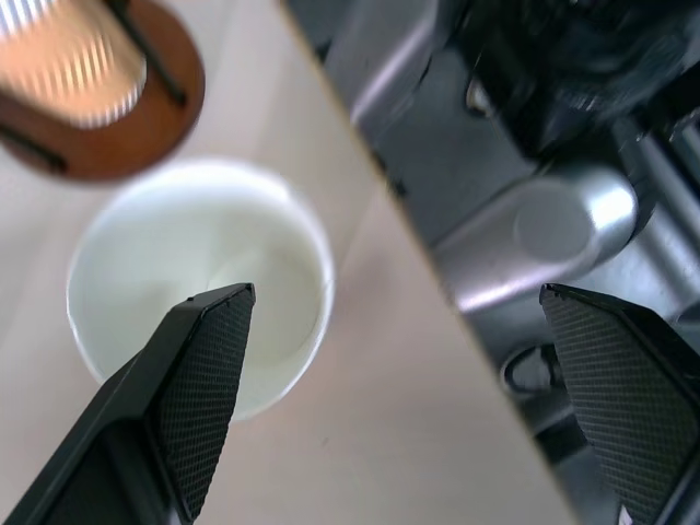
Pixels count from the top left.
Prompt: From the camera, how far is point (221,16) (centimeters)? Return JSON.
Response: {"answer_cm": 22.8}

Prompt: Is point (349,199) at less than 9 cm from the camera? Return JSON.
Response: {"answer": false}

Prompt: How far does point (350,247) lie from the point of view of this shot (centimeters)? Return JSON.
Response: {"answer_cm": 21.5}

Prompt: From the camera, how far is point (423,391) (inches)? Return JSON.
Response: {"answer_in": 8.2}

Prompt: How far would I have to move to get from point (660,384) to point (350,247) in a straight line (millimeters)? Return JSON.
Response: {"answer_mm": 159}

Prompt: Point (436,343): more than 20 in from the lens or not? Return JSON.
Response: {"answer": false}

